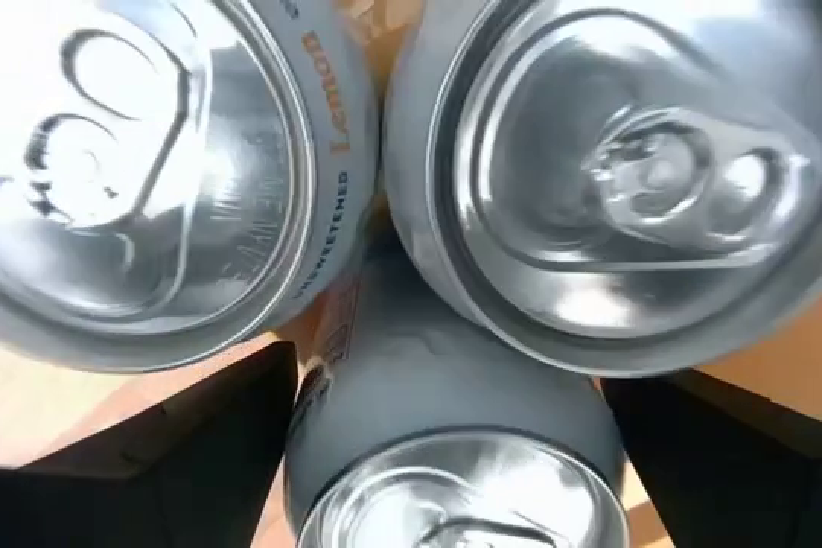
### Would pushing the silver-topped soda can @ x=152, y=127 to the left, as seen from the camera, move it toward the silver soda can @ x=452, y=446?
no

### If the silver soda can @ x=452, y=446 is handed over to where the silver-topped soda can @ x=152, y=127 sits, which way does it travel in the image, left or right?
left

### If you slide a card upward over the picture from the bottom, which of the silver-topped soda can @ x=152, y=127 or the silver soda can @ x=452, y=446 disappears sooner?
the silver soda can

